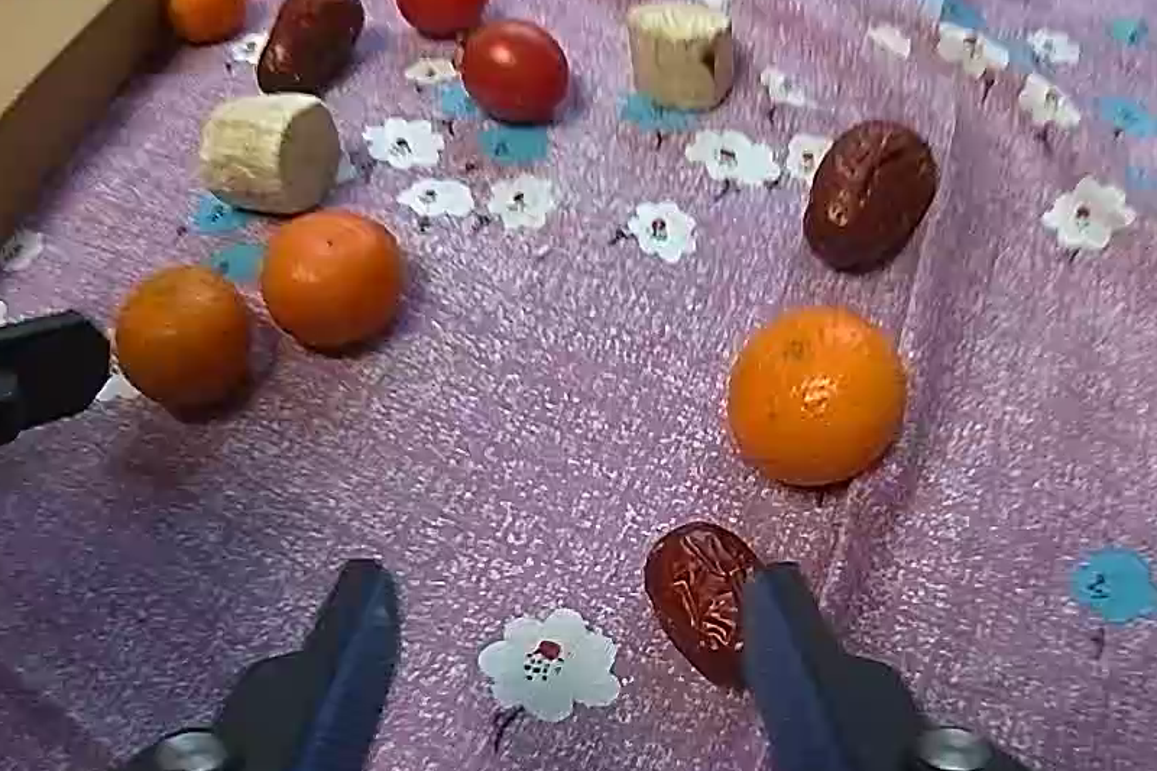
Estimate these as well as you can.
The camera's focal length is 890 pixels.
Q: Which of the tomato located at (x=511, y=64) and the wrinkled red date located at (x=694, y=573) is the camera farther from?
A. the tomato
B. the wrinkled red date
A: A.
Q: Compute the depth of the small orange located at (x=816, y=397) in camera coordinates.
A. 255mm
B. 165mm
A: B.
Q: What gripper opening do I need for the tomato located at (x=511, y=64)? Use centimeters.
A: 3.2cm
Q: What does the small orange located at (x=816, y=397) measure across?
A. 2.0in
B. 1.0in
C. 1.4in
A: C.
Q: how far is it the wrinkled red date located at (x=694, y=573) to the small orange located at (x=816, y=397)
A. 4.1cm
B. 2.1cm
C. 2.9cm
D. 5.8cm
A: A.
